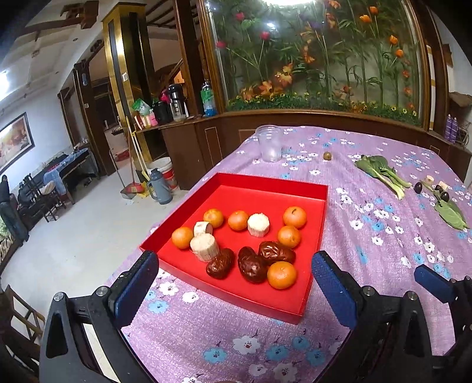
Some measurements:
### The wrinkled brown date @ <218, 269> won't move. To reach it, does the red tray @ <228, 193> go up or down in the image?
down

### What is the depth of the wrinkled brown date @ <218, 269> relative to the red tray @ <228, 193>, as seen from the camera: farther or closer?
closer

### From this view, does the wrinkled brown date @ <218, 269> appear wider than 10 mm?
yes

